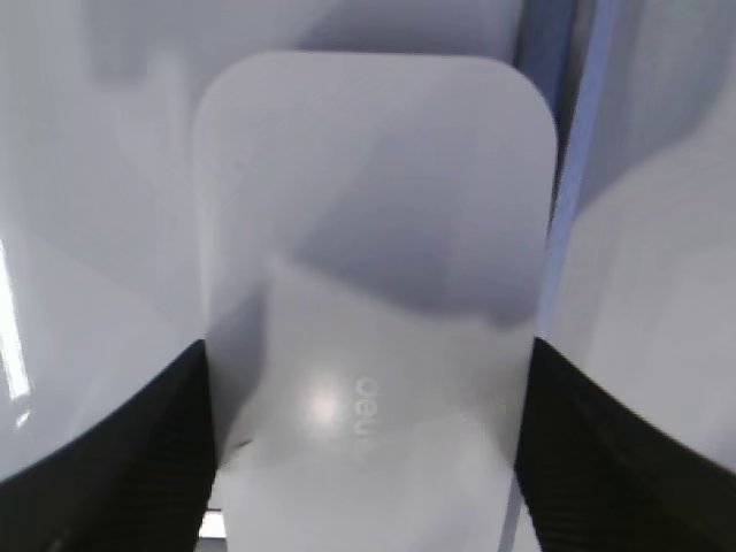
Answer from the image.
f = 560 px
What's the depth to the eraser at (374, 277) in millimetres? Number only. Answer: 101
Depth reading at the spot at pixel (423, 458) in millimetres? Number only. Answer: 113
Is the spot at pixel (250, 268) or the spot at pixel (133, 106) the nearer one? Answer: spot at pixel (250, 268)
